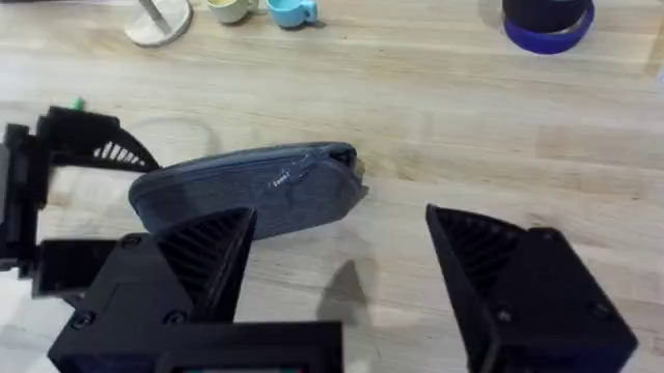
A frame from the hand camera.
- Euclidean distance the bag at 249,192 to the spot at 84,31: 43.4 centimetres
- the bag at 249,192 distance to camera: 36.8 centimetres
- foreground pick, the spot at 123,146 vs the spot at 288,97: The spot at 123,146
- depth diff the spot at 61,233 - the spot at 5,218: 19.0 centimetres
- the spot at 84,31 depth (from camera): 57.4 centimetres
